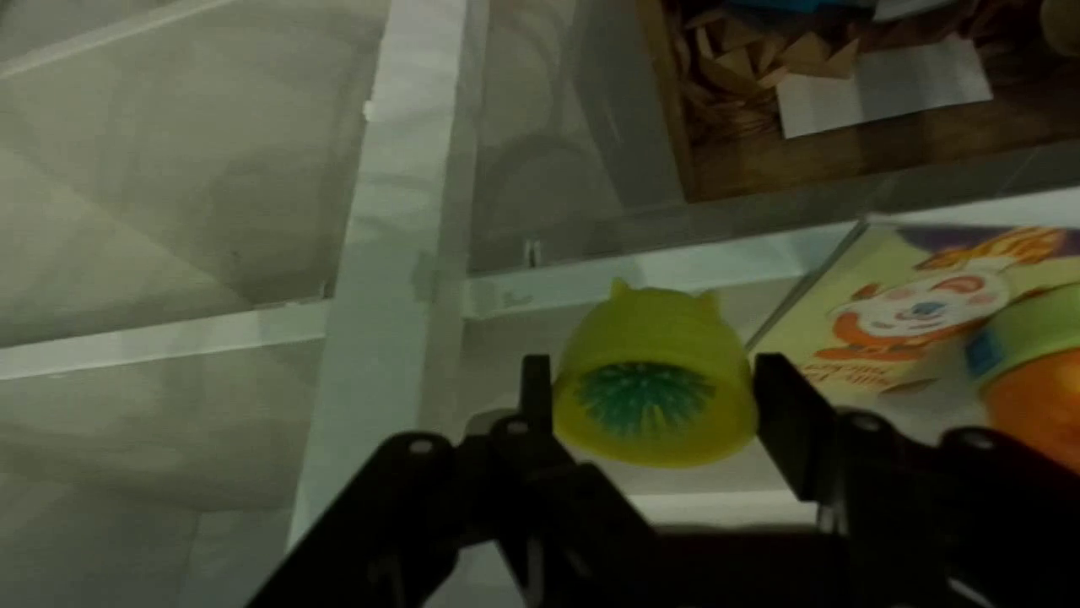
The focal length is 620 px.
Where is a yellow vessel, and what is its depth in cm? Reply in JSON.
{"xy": [651, 337], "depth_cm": 15.7}
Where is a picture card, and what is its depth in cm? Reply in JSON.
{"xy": [920, 308], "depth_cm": 23.2}
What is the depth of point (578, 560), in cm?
8.3
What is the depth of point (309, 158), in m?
0.609
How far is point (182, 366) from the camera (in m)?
0.310
